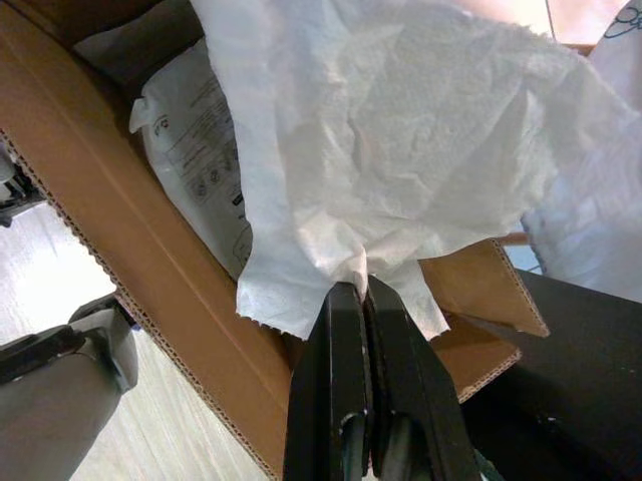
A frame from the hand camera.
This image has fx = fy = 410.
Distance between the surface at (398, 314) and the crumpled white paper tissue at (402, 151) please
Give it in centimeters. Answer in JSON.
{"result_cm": 4.8}
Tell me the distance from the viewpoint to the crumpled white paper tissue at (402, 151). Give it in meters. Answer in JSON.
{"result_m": 0.110}
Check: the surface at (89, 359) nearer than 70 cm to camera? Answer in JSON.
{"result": true}
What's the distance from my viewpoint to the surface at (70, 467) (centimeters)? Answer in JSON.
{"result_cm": 24.6}
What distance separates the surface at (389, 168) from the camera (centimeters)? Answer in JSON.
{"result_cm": 11.1}
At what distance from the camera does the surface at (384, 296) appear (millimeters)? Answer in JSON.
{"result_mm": 91}
